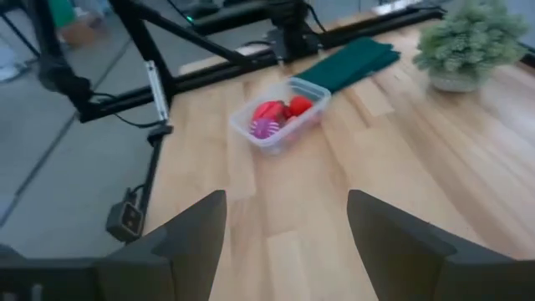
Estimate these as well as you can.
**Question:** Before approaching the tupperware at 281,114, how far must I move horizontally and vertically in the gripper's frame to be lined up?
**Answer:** right 0.7 in, down 2.2 in

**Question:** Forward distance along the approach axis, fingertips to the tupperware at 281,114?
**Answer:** ~16.0 in

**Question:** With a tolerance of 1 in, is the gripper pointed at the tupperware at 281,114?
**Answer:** no

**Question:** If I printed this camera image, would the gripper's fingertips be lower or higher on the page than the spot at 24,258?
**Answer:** higher

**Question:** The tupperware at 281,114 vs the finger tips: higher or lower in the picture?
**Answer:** higher

